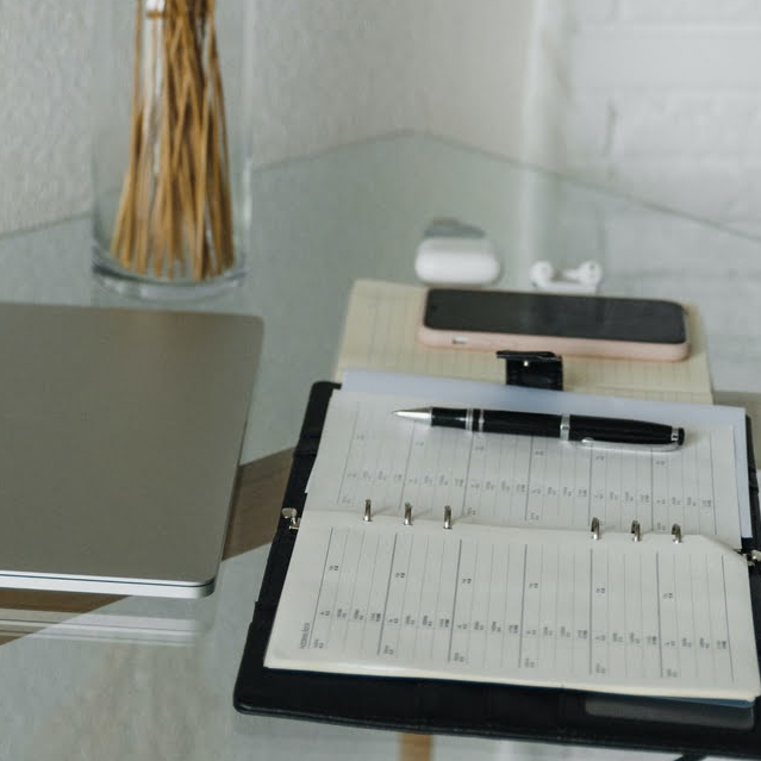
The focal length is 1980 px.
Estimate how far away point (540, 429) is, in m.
0.95
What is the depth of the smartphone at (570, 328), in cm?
106.9
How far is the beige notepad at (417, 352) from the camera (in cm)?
104.5
